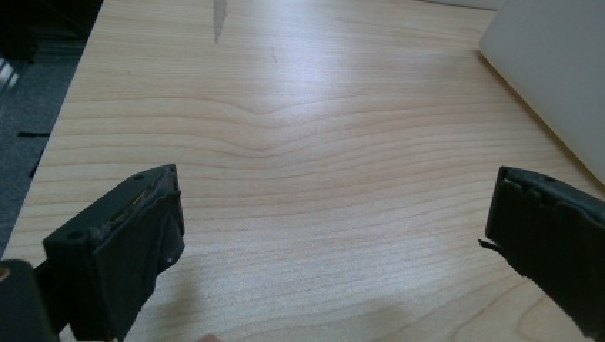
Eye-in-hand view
Input: Can you tell me whether point x=50, y=144 or point x=107, y=211 is closer to the camera?
Output: It looks like point x=107, y=211 is nearer.
Input: the depth at point x=177, y=126?
Output: Approximately 14.6 centimeters.
Input: which is nearer, point x=20, y=167 or point x=84, y=89
Output: Point x=84, y=89, it seems.
Input: Measure the straight-line distance from point x=177, y=126 to point x=129, y=107.
Output: Just about 2.6 centimeters.
Input: What's the depth of point x=582, y=124 in this frame?
Output: 17.7 centimeters.
Input: Could you work out the distance between point x=20, y=167 and point x=582, y=124?
Output: That's roughly 110.5 centimeters.
Input: what's the real distance point x=107, y=211 to point x=50, y=144
Output: Somewhere around 9.6 centimeters.
